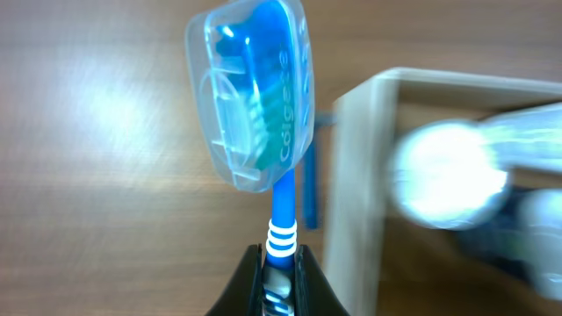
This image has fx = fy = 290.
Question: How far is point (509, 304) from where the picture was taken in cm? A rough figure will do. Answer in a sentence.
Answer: Measured from the camera, point (509, 304) is 28 centimetres away.

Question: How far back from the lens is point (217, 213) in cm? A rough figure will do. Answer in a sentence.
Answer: Measured from the camera, point (217, 213) is 28 centimetres away.

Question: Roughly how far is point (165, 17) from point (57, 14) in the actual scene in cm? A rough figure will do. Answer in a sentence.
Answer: The distance of point (165, 17) from point (57, 14) is about 10 centimetres.

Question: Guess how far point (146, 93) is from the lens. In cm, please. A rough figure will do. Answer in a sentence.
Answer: The scene depth at point (146, 93) is 27 centimetres.

